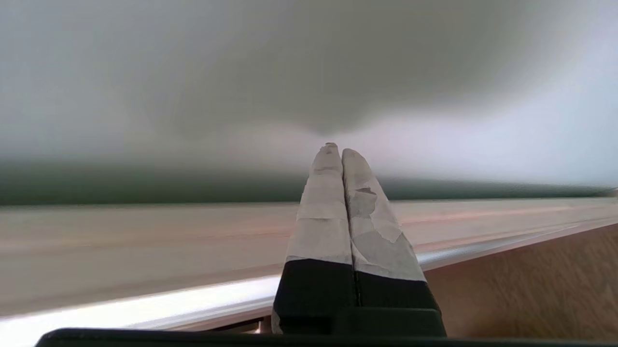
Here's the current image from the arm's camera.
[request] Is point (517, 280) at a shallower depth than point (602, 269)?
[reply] no
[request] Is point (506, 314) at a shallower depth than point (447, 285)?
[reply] yes
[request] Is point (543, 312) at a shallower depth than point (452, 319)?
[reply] yes
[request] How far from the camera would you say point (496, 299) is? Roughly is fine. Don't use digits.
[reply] seventy-five centimetres
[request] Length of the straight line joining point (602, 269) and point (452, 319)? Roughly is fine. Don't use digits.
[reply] thirty-seven centimetres
